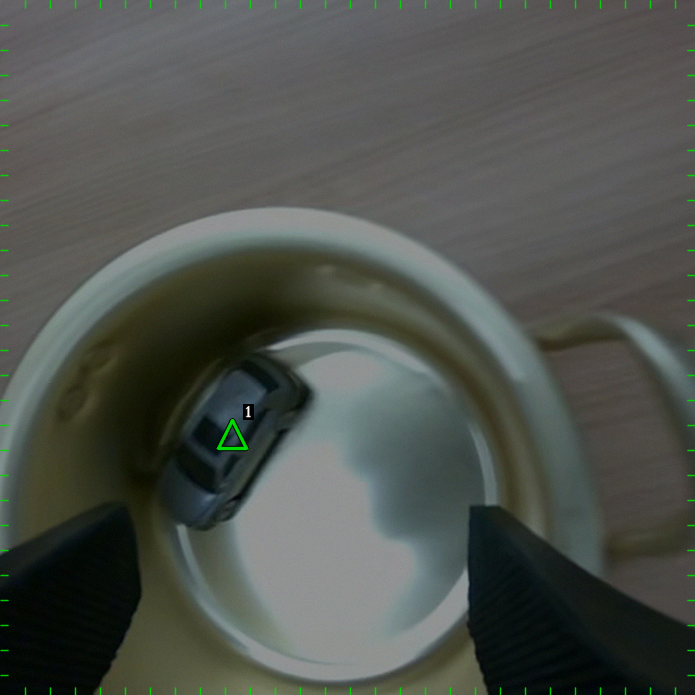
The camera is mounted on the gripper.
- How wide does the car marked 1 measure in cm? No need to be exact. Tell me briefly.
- It measures about 3 cm.
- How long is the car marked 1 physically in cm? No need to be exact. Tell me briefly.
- Maybe 7 cm.
